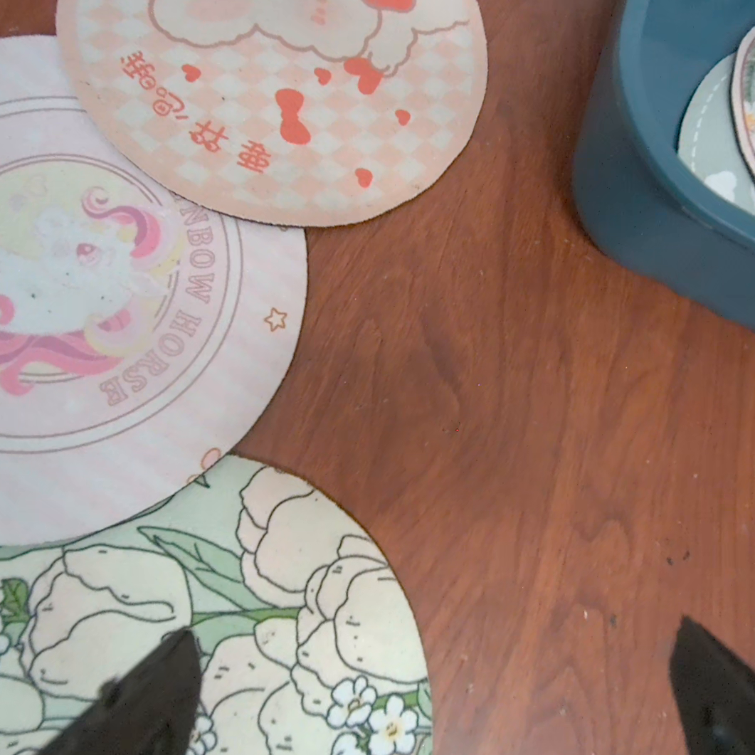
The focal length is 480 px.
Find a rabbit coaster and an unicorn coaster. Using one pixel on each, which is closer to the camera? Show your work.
Rabbit coaster: at (270, 65), depth ≈ 20.1 cm
Unicorn coaster: at (10, 284), depth ≈ 16.8 cm
Compare the depths: 16.8 < 20.1
Closer: unicorn coaster
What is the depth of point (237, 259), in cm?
18.4
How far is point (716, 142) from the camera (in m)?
0.23
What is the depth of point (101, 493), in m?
0.16
